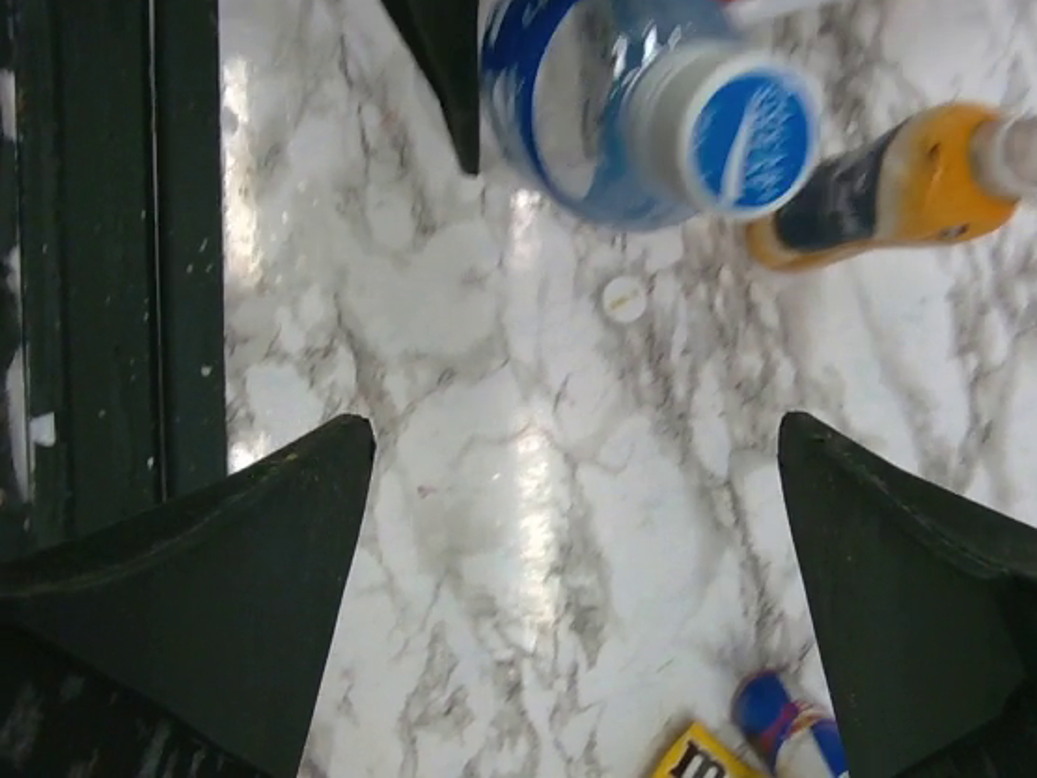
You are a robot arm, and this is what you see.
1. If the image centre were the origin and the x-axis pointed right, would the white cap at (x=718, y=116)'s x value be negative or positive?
positive
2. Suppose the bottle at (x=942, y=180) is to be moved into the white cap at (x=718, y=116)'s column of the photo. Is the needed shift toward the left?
yes
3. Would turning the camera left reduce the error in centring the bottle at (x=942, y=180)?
no
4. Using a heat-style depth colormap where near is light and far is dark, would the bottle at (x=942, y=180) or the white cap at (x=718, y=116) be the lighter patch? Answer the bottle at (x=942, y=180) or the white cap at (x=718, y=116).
the white cap
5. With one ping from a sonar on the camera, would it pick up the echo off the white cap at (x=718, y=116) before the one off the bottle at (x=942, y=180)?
yes
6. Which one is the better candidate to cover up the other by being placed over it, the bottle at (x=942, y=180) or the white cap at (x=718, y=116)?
the bottle
